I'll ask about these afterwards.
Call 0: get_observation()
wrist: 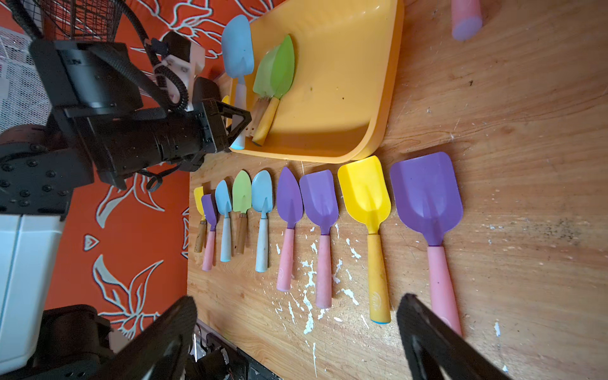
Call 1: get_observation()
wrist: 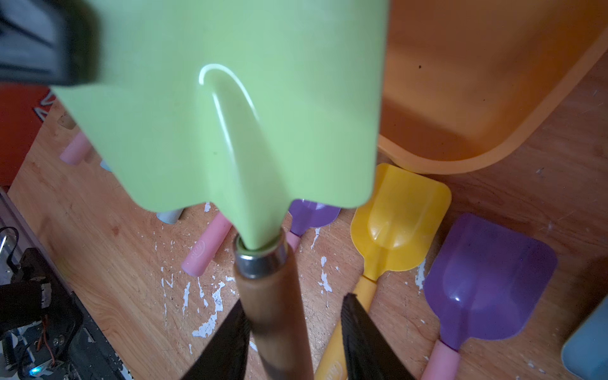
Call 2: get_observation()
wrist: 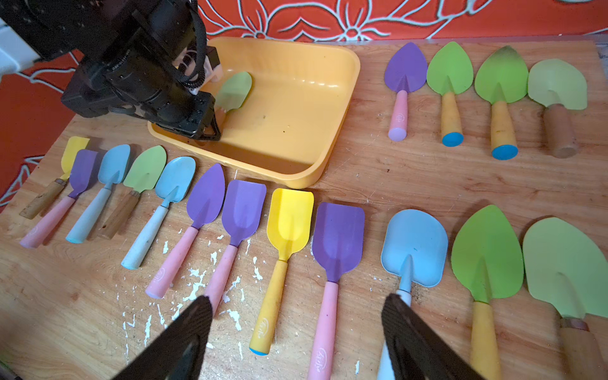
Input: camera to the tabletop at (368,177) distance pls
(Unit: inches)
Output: About 13.4 inches.
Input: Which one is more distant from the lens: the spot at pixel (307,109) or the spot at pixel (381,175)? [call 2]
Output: The spot at pixel (307,109).
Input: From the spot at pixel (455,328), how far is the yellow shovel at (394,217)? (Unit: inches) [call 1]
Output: About 3.7 inches.
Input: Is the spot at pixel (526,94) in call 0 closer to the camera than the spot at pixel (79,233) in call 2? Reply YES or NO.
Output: YES.
